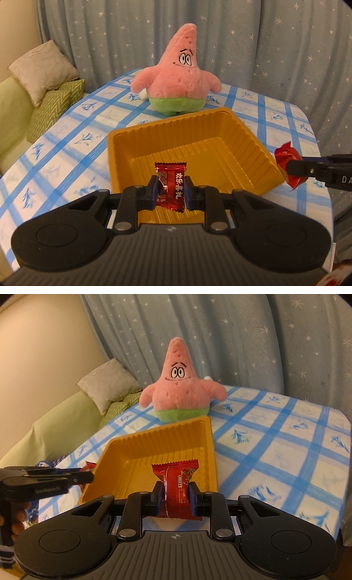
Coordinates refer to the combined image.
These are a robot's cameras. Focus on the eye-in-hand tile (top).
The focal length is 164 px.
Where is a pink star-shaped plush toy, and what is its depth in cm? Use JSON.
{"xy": [176, 77], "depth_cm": 36.7}
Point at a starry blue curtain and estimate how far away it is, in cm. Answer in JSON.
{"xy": [264, 44], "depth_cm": 51.0}
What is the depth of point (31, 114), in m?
0.82
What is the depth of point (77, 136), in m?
0.40
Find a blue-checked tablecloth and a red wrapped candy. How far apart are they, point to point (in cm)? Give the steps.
Blue-checked tablecloth: pixel (73, 141), depth ≈ 38.3 cm
Red wrapped candy: pixel (171, 174), depth ≈ 15.9 cm
Difference in the image plane ≈ 26.5 cm
Depth difference = 38.3 − 15.9 = 22.4 cm
Total distance = √(difference in the image plane² + depth difference²) = √(26.5² + 22.4²) = 34.7 cm
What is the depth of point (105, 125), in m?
0.43
